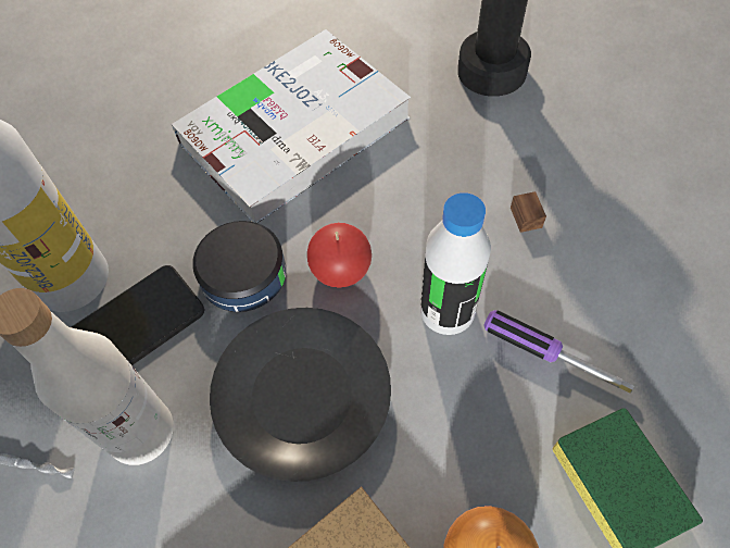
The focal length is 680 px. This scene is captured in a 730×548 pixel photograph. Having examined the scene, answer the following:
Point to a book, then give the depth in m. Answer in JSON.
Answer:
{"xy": [291, 124], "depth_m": 0.712}

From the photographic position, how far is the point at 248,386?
0.596 meters

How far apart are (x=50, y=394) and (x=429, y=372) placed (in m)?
0.312

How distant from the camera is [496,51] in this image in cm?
72.6

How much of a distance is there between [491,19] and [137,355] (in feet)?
1.569

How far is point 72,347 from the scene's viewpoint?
425mm

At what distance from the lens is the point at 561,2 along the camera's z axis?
0.838 metres

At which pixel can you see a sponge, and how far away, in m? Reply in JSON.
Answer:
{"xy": [625, 483], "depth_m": 0.528}

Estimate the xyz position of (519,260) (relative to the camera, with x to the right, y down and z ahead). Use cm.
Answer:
(14.8, -1.3, 66.0)

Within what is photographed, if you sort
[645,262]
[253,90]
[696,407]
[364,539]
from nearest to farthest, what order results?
[364,539], [696,407], [645,262], [253,90]

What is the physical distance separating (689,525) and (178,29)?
2.467ft

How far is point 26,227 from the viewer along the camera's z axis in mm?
535

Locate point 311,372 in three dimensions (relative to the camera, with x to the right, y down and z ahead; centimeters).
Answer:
(-4.8, 8.7, 60.4)

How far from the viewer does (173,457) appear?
57.3 cm

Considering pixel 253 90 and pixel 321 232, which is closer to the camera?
pixel 321 232

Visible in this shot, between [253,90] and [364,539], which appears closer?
[364,539]

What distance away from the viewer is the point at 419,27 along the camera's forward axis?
825 mm

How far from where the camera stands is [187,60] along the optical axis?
31.92 inches

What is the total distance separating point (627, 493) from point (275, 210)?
1.340ft
